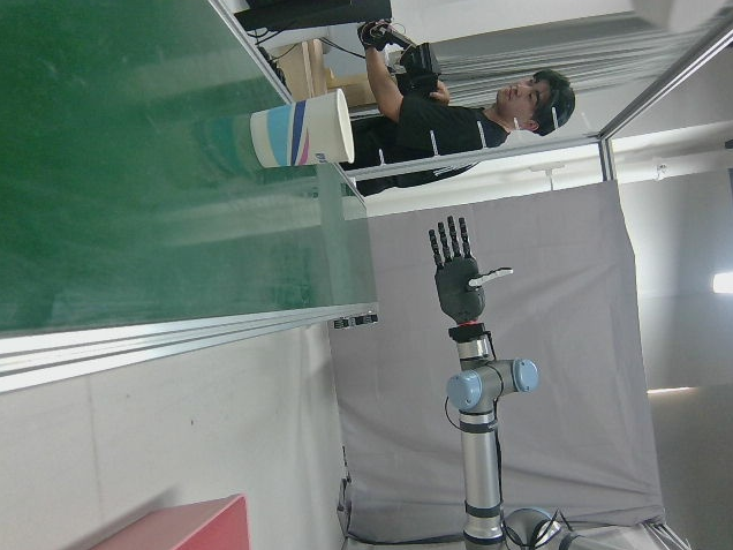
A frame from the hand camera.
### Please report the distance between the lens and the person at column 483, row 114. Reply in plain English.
I'd say 1816 millimeters.

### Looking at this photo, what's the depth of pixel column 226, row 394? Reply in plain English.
It's roughly 838 millimeters from the lens.

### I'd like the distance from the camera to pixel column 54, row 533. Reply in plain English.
About 452 millimeters.

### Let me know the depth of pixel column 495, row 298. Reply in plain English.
About 1589 millimeters.

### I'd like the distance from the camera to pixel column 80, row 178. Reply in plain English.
Close to 226 millimeters.

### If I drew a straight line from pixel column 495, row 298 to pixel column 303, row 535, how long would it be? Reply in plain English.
My estimate is 845 millimeters.

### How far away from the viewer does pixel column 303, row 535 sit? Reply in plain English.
1131 millimeters, roughly.

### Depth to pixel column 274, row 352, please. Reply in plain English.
1095 millimeters or so.

